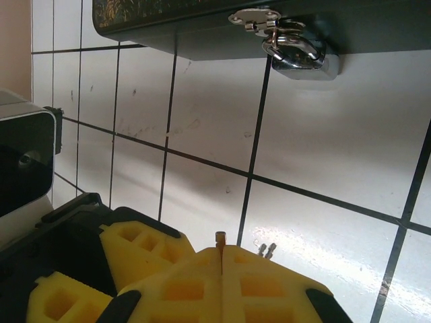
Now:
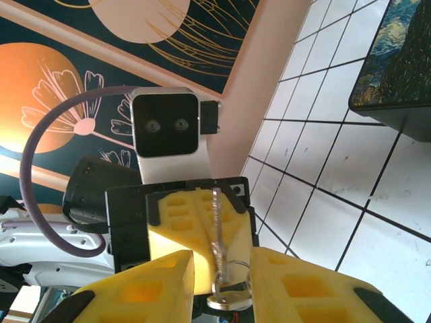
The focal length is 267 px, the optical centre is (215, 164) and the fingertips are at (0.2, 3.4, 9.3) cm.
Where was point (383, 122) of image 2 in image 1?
[150, 45]
